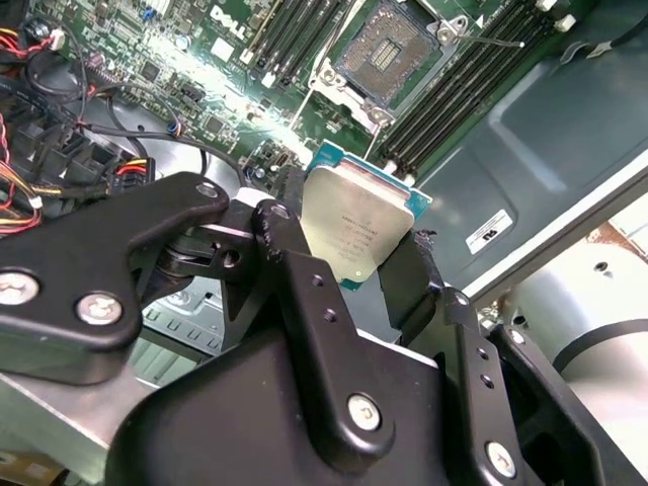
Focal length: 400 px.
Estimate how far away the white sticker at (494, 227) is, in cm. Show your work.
Actual size ≈ 2.9 cm
Endpoints: (469, 248), (508, 216)
Size in the image = √((508 - 469)² + (248 - 216)²) = 50 px
Distance from the camera = focal length · actual size / size in the image = 400 · 2.9 / 50 = 23.2 cm
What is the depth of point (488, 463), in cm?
6.4
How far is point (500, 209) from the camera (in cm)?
24.4
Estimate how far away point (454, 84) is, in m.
0.29
